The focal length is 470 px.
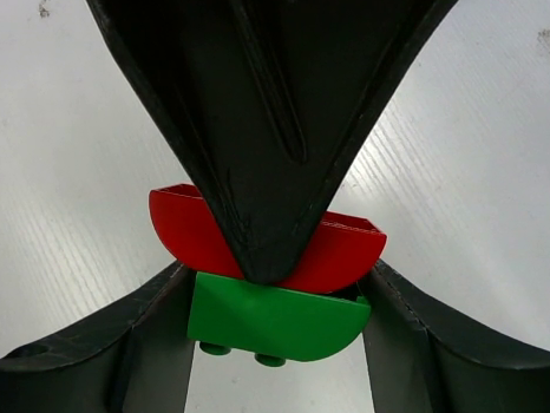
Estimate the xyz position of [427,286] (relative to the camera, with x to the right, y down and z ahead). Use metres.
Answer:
(0.092, 0.048, 0.278)

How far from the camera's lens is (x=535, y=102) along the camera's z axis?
0.992 feet

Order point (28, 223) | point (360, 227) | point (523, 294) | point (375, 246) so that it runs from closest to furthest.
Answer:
point (375, 246) → point (360, 227) → point (523, 294) → point (28, 223)

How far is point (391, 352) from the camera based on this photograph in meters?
0.100

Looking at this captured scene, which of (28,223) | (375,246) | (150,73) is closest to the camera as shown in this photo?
(150,73)

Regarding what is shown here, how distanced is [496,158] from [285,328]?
0.230 metres

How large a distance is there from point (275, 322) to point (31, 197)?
0.242 m

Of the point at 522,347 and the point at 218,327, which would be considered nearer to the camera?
the point at 522,347

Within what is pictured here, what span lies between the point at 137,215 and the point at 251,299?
0.193 m

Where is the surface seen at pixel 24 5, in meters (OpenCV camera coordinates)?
(-0.183, -0.147, 0.336)

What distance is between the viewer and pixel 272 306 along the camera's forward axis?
0.121m

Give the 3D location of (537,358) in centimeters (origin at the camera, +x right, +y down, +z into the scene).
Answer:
(3.8, 2.2, 6.7)

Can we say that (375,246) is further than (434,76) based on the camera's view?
No

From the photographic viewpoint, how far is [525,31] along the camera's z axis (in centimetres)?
31.5

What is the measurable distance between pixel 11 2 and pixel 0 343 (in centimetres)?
24.1

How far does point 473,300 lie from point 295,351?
18.9 cm

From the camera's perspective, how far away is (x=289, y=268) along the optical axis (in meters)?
0.115

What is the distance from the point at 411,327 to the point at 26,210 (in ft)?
0.930

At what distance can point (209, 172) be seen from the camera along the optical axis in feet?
0.327

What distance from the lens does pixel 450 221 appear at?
0.941 feet

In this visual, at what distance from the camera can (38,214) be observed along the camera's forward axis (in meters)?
0.299

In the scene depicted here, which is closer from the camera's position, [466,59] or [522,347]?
[522,347]

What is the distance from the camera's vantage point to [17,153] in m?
0.309
